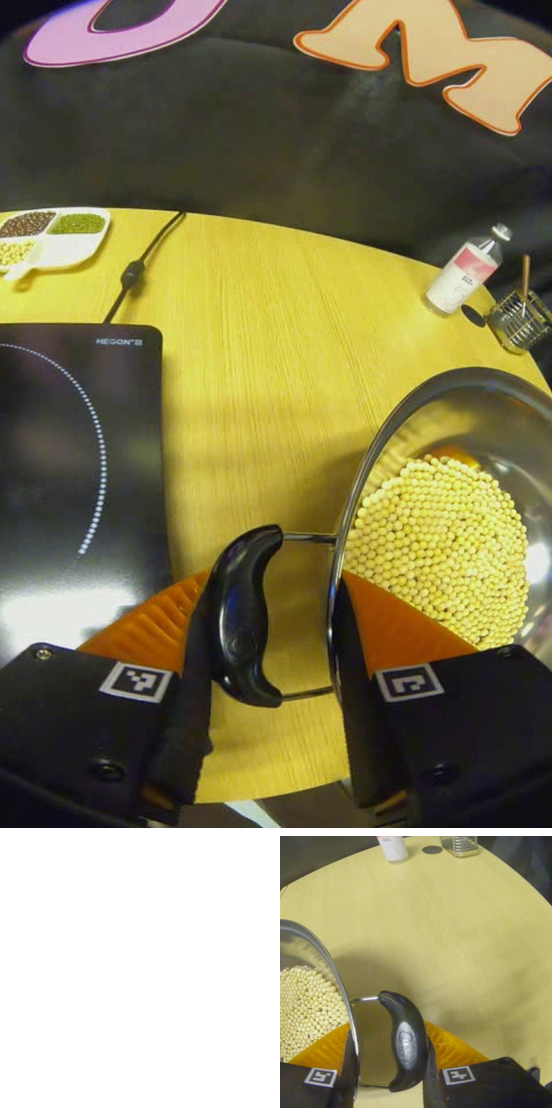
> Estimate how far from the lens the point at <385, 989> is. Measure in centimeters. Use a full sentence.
From the look of it, the point at <385, 989> is 26.7 centimeters from the camera.
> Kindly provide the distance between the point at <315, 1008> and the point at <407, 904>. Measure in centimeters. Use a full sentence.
The actual distance between the point at <315, 1008> and the point at <407, 904> is close to 26.0 centimeters.
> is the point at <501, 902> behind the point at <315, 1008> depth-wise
yes
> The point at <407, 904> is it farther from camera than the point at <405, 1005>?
yes
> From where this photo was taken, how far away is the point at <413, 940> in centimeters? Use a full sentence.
From the look of it, the point at <413, 940> is 29.2 centimeters from the camera.
